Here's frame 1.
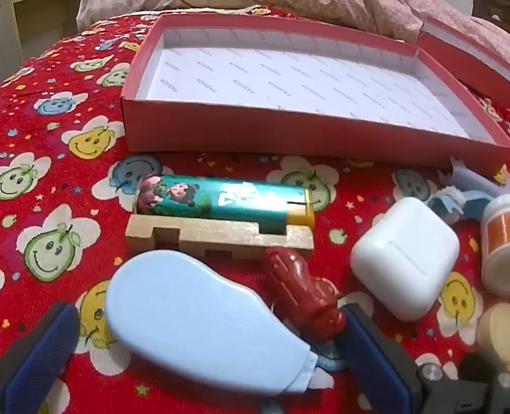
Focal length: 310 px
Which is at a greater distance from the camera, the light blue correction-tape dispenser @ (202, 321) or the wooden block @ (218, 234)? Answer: The wooden block.
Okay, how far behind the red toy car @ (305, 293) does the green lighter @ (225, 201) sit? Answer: 2.7 cm.
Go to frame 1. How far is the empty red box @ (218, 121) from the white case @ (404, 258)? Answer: 10.3 cm.
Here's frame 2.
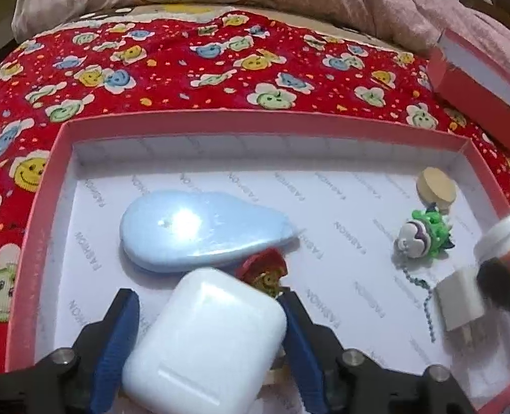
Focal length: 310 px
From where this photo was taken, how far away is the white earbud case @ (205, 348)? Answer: 8.9 cm.
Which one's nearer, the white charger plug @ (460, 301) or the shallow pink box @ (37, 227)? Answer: The shallow pink box.
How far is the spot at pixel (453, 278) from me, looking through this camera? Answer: 13.6 cm.
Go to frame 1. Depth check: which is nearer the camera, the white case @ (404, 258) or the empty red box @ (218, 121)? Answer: The white case.
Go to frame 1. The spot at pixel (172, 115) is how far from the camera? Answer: 13.8 cm.
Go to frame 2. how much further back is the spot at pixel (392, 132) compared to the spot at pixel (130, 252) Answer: 6.4 cm.
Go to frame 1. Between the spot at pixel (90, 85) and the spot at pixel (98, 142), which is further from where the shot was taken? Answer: The spot at pixel (90, 85).
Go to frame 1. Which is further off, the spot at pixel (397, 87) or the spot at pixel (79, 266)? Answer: The spot at pixel (397, 87).
